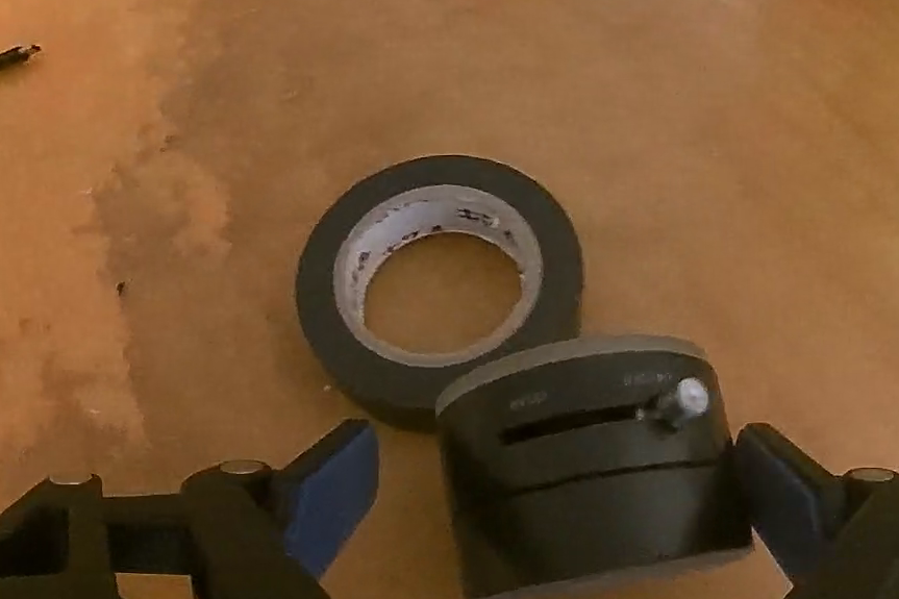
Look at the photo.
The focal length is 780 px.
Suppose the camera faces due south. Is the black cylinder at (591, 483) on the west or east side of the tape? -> West.
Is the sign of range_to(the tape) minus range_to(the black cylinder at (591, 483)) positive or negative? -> Positive.
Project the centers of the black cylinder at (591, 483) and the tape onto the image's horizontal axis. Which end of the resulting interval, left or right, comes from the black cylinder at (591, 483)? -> Right.
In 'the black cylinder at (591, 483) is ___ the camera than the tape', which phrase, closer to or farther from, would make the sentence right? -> Closer to.
